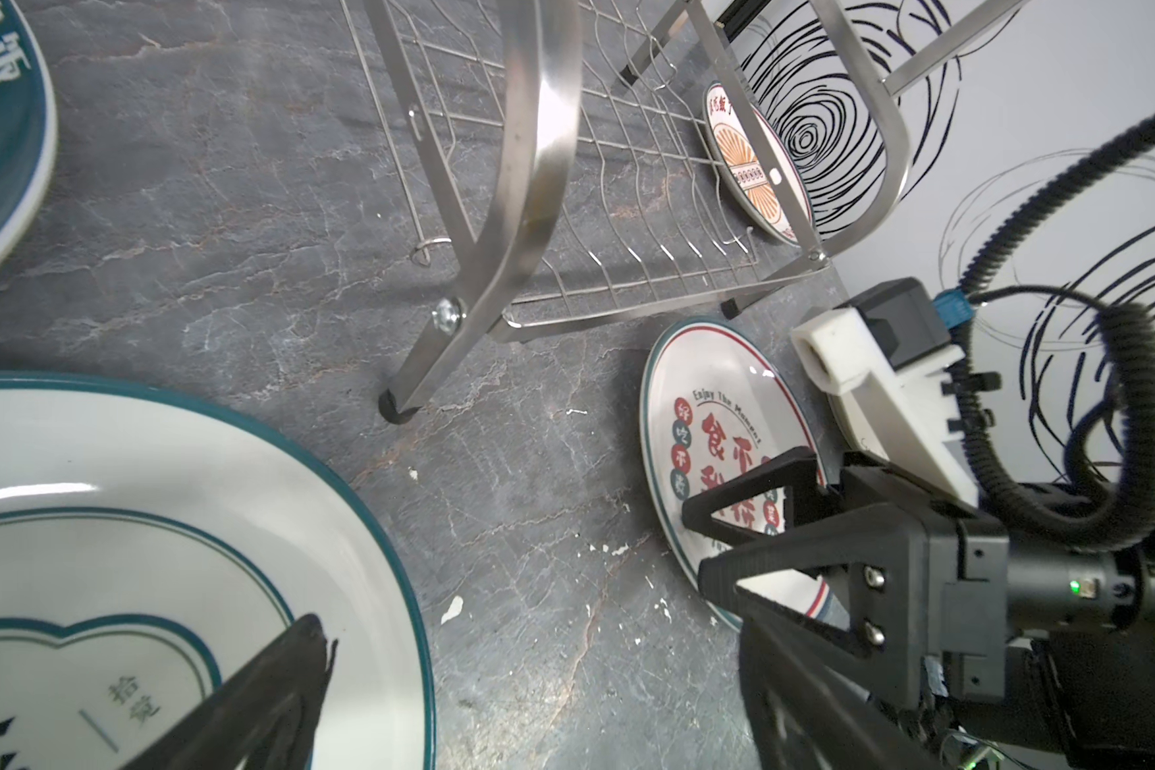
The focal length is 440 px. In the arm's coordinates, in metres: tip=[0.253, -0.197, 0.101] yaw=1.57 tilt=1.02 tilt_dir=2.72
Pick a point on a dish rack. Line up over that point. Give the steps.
Dish rack: pixel (533, 151)
Spot straight below the gripper: (407, 621)
Offset right in the picture ≈ -0.023 m, after correcting for the viewing angle (in raw pixels, the point is right of the landing spot)
Offset up in the picture ≈ 0.086 m
Picture right, in the arm's axes = (cos(yaw), sin(yaw)) = (cos(1.57), sin(1.57)) = (0.001, 1.000)
Picture up, in the arm's axes = (-sin(yaw), cos(yaw)) = (-1.000, 0.001)
Move = offset right × picture right + offset up × picture up = -0.023 × (0.001, 1.000) + 0.086 × (-1.000, 0.001) = (-0.086, -0.023) m
Goal = tip + move = (0.253, -0.197) + (-0.086, -0.023) = (0.167, -0.220) m
Length of the move = √((-0.086)² + (-0.023)²) = 0.089 m
Already lined up (within 0.02 m)? 0.089 ≥ 0.02, so no
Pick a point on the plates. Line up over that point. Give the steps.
Plates: pixel (112, 500)
Spot straight below the gripper: (407, 621)
Offset right in the picture ≈ -0.089 m
Offset up in the picture ≈ 0.032 m
Picture right, in the arm's axes = (cos(yaw), sin(yaw)) = (cos(1.57), sin(1.57)) = (0.001, 1.000)
Picture up, in the arm's axes = (-sin(yaw), cos(yaw)) = (-1.000, 0.001)
Move = offset right × picture right + offset up × picture up = -0.089 × (0.001, 1.000) + 0.032 × (-1.000, 0.001) = (-0.032, -0.089) m
Goal = tip + move = (0.253, -0.197) + (-0.032, -0.089) = (0.221, -0.286) m
Length of the move = √((-0.032)² + (-0.089)²) = 0.095 m
Already lined up (within 0.02 m)? 0.095 ≥ 0.02, so no
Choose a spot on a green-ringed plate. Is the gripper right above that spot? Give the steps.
Green-ringed plate: pixel (79, 527)
Spot straight below the gripper: (407, 621)
Offset right in the picture ≈ -0.094 m
Offset up in the picture ≈ 0.025 m
Picture right, in the arm's axes = (cos(yaw), sin(yaw)) = (cos(1.57), sin(1.57)) = (0.001, 1.000)
Picture up, in the arm's axes = (-sin(yaw), cos(yaw)) = (-1.000, 0.001)
Move = offset right × picture right + offset up × picture up = -0.094 × (0.001, 1.000) + 0.025 × (-1.000, 0.001) = (-0.025, -0.094) m
Goal = tip + move = (0.253, -0.197) + (-0.025, -0.094) = (0.228, -0.291) m
Length of the move = √((-0.025)² + (-0.094)²) = 0.097 m
Lined up (within 0.02 m)? 0.097 ≥ 0.02, so no
